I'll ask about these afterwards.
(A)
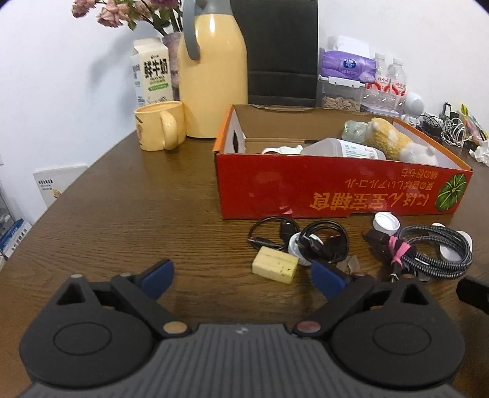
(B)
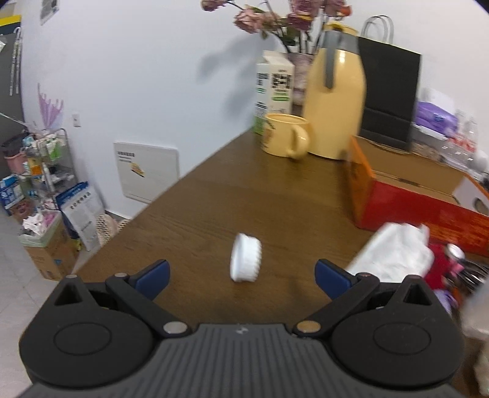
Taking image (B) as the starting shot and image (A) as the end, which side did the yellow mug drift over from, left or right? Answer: right
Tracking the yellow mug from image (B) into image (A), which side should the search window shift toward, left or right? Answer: left
